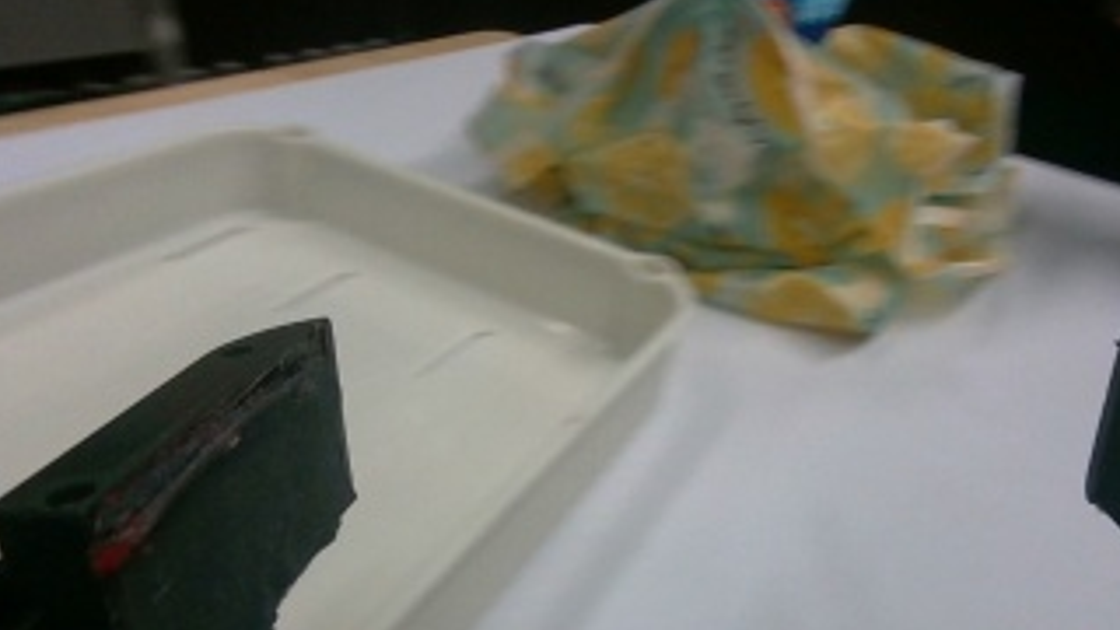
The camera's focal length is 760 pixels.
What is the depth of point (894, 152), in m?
0.281
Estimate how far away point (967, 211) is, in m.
0.336
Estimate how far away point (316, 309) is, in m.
0.267
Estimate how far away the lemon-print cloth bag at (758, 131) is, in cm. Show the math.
True span ≈ 10.4 cm
Edges: (702, 295), (792, 34)
Span in the image = √((792 − 702)² + (295 − 34)²) = 276 px
Depth = focal length × true span ÷ span in the image = 760 × 10.4 ÷ 276 = 28.6 cm
